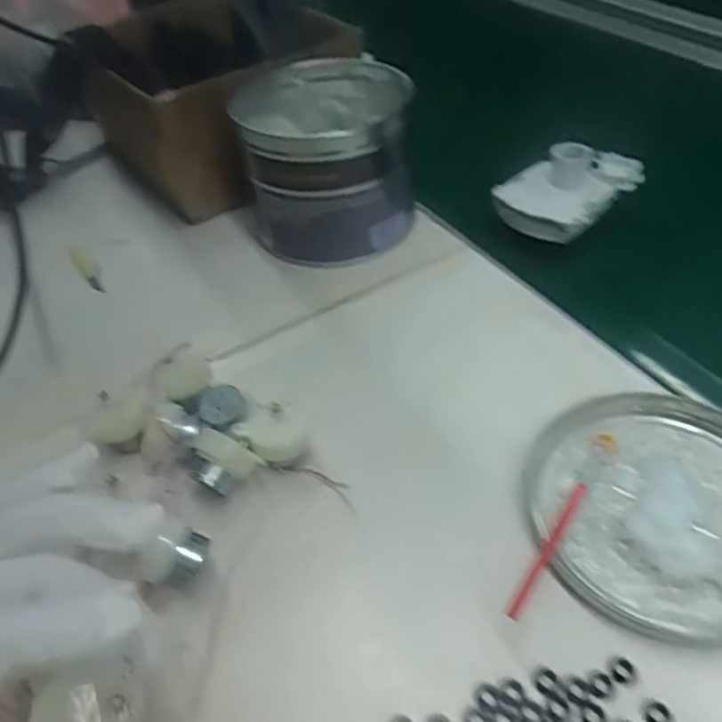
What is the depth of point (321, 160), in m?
0.43
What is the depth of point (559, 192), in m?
0.45
